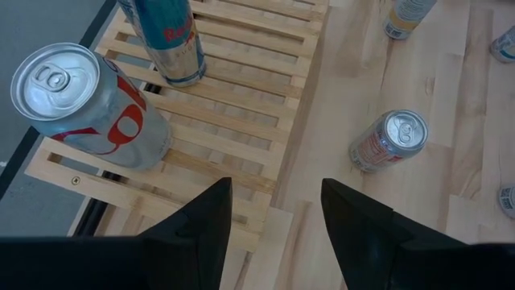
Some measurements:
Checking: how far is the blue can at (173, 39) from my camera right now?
Depth: 21.9 centimeters.
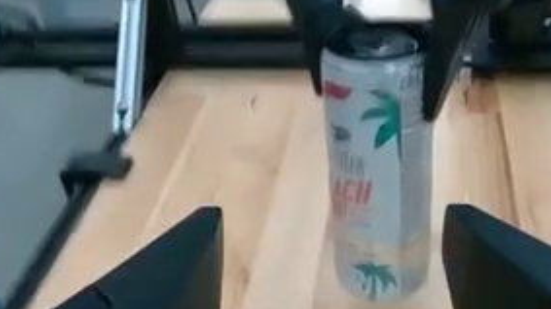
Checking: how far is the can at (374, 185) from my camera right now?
Depth: 32.9 centimeters.
